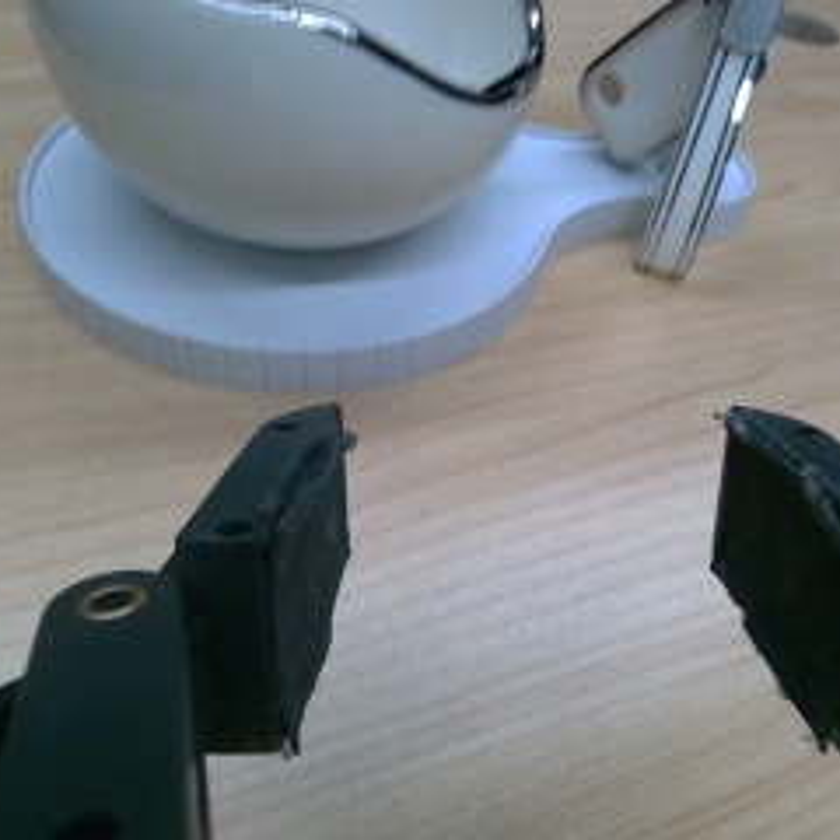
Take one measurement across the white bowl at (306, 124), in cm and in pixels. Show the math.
Real span: about 11.0 cm
Edge pixels: (78, 124), (519, 124)
Span in the image = 519 - 78 = 441 px
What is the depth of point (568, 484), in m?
0.201
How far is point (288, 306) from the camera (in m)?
0.212
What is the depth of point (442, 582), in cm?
17.7
